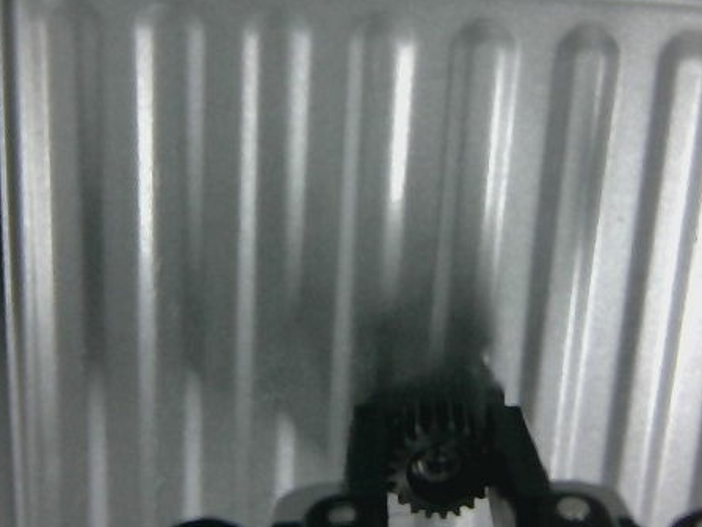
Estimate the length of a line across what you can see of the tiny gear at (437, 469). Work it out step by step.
Physical size ≈ 2.2 cm
Edge pixels: (437, 400), (437, 513)
Size in the image = 513 - 400 = 113 px
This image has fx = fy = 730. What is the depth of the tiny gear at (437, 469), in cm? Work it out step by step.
Depth = focal length × physical size / size in the image = 730 × 2.2 / 113 = 14.2 cm
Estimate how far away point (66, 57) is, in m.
0.143
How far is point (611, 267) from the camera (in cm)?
15.3
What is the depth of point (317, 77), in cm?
14.5
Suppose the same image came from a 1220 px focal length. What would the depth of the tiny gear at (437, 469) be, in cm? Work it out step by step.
Depth = focal length × physical size / size in the image = 1220 × 2.2 / 113 = 23.8 cm
